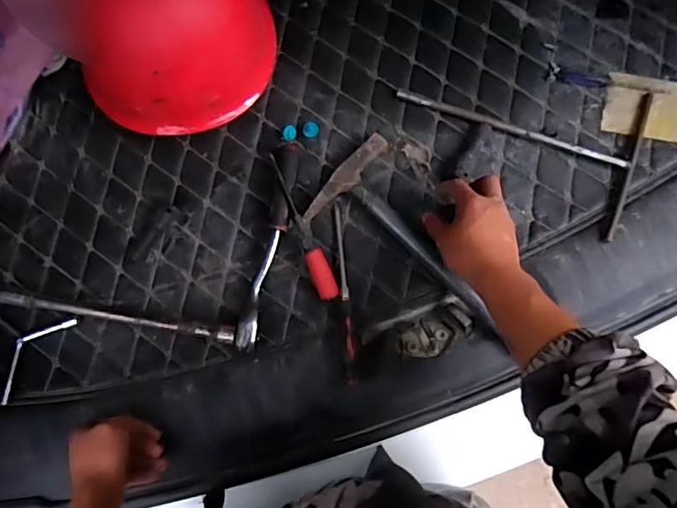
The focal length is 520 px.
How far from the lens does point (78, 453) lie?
49.0 cm

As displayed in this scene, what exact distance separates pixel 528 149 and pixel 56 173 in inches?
22.26

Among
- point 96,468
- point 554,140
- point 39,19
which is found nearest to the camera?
point 96,468

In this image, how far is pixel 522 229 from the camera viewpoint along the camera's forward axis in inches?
24.33

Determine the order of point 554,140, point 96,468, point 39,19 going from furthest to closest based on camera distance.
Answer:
point 554,140 → point 39,19 → point 96,468

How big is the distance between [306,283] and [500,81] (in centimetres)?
34.1

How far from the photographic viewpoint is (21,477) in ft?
1.73

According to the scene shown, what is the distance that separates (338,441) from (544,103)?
1.532 feet

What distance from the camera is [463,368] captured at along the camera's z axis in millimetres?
601

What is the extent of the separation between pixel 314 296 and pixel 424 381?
15.8cm

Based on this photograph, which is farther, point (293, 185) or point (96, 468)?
point (293, 185)

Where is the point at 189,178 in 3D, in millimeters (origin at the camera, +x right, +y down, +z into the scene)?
(-179, -91, 610)

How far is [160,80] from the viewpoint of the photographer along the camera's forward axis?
507mm

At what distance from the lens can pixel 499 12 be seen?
661 mm

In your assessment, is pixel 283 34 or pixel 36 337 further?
pixel 283 34

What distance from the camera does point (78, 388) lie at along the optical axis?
0.56 metres

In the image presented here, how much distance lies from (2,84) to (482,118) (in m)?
0.55

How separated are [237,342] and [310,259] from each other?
4.77 inches

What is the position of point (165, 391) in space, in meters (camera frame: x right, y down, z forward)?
(-0.193, 0.154, 0.564)

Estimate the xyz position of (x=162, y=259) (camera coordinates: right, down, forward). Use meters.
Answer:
(-0.206, 0.006, 0.592)

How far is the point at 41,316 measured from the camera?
0.56 metres

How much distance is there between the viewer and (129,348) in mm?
576

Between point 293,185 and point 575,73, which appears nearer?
point 293,185
